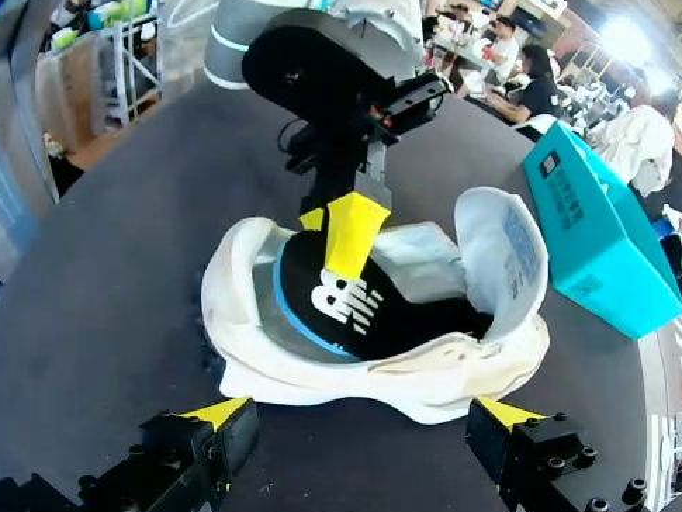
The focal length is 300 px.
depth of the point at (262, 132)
It's roughly 0.364 m from the lens.
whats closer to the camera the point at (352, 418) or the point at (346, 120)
Looks like the point at (346, 120).
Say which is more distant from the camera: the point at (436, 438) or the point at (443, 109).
It would be the point at (443, 109).
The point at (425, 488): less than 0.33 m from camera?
Yes.
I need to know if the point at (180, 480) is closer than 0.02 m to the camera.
No.
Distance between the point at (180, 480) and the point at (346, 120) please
Roughly 0.183 m in a straight line.
